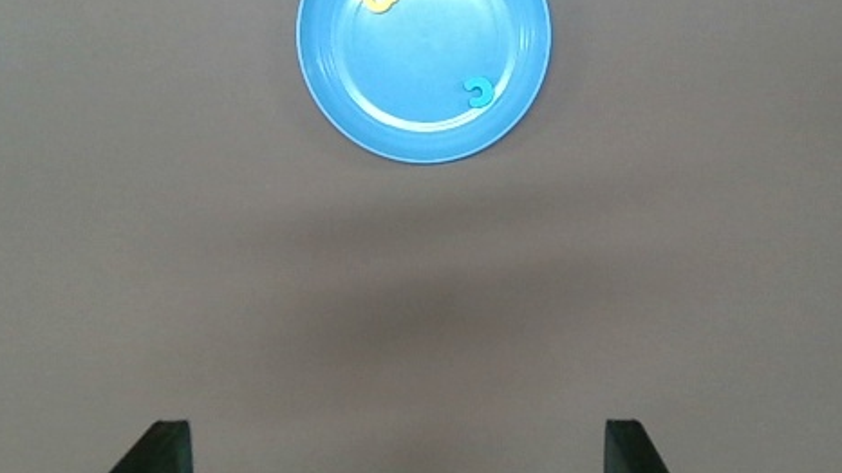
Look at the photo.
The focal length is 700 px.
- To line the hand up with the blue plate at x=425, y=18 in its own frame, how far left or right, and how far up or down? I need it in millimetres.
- left by 6 millimetres, up by 148 millimetres
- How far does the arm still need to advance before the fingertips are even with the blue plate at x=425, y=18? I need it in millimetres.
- 409 millimetres
